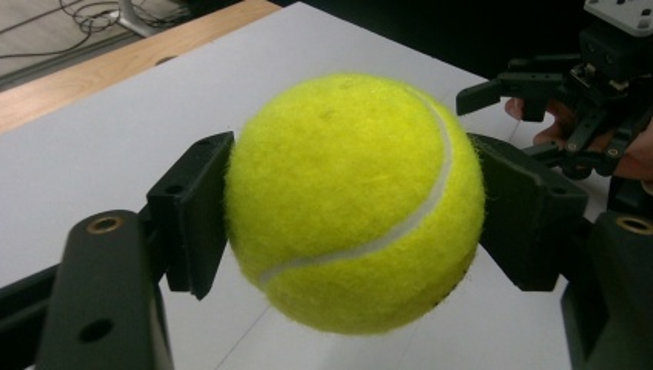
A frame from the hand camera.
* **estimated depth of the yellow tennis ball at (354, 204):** 2.2 in.
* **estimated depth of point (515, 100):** 12.4 in.
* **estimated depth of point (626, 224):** 2.7 in.
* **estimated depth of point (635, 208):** 12.5 in.
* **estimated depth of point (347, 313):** 2.5 in.
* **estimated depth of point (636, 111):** 9.4 in.
